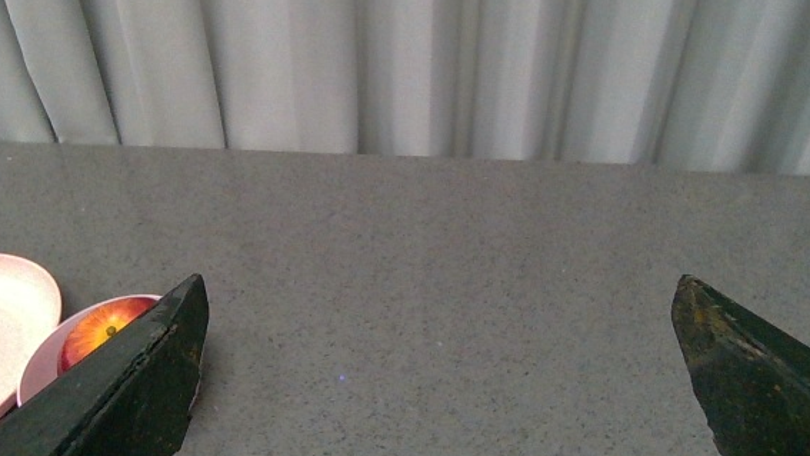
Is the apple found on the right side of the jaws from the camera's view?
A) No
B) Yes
A
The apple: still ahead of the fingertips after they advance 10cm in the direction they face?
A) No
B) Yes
B
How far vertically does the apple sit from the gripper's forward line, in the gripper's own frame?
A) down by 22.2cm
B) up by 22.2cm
A
